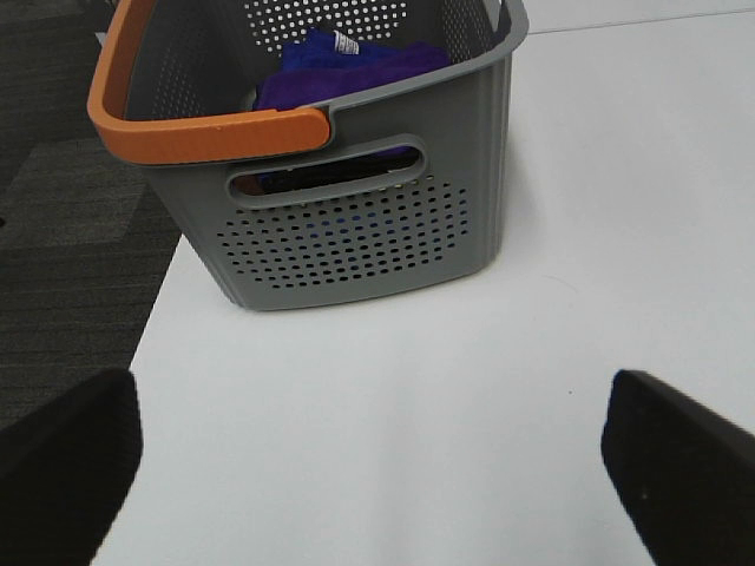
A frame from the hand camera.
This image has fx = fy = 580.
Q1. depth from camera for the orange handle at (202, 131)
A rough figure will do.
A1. 32 cm

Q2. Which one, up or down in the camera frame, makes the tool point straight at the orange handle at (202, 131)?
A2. Up

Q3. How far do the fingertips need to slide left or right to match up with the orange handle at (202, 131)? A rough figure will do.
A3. Left by 9 cm

